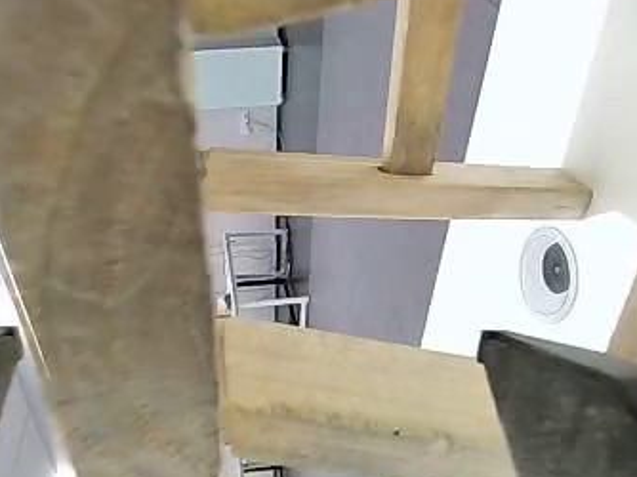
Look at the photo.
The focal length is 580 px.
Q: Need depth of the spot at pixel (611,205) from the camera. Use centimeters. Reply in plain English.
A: The depth of the spot at pixel (611,205) is 30.0 cm.
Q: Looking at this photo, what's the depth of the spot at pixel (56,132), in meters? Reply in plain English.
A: In this image, the depth of the spot at pixel (56,132) is roughly 0.061 m.
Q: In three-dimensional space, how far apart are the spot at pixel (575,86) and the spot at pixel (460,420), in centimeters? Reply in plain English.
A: The estimated distance from the spot at pixel (460,420) to the spot at pixel (575,86) is 25.4 cm.
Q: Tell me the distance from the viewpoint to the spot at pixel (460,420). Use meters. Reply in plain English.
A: Relative to the camera, the spot at pixel (460,420) sits at a depth of 0.126 m.
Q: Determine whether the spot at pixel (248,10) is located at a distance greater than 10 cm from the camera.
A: No
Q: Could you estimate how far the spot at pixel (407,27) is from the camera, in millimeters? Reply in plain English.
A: In camera coordinates, the spot at pixel (407,27) has a depth of 243 mm.
